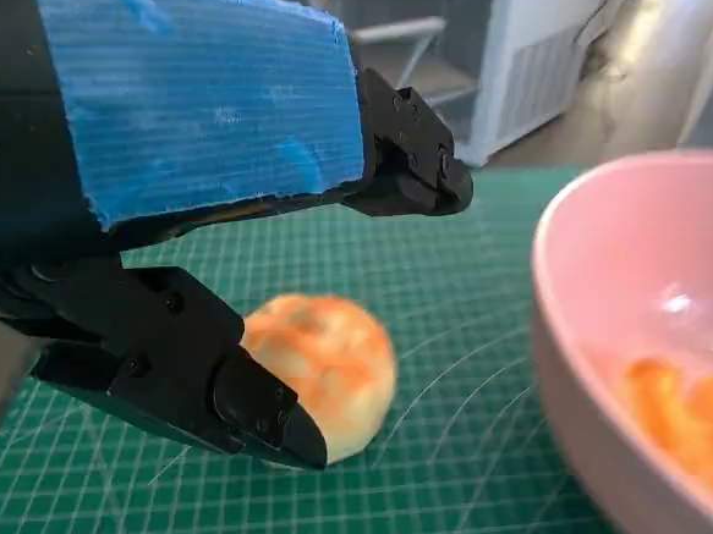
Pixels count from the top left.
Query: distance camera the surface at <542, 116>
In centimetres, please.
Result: Looks like 177.0 centimetres.
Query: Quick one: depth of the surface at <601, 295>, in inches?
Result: The depth is 8.7 inches.
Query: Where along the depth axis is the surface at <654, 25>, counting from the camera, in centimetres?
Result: 264.7 centimetres, roughly.
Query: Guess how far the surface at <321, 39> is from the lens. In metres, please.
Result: It's about 0.071 metres away.
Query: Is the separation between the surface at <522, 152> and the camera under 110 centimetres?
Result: No.
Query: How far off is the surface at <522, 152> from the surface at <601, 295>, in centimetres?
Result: That's roughly 159.8 centimetres.
